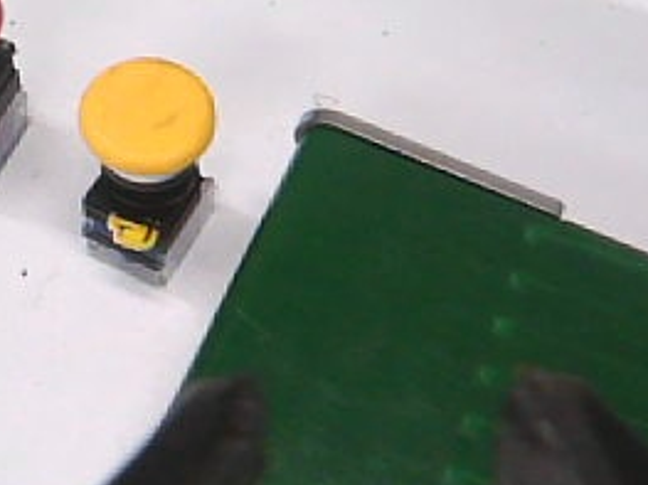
Query: What distance separates the spot at (506, 267) from the camera?
A) 7 inches
B) 4 inches
C) 13 inches
Result: C)
Query: does the spot at (437, 156) sit further than 32 inches away from the lens
A) No
B) Yes
Result: A)
Query: Camera distance of the spot at (516, 269)?
A) 13 inches
B) 40 inches
C) 71 inches
D) 23 inches
Result: A)
Query: Can you tell if the spot at (592, 454) is more than 7 inches away from the camera?
A) No
B) Yes
Result: A)
Query: How far back from the lens is the spot at (72, 333)?
A) 15 inches
B) 28 inches
C) 51 inches
Result: A)
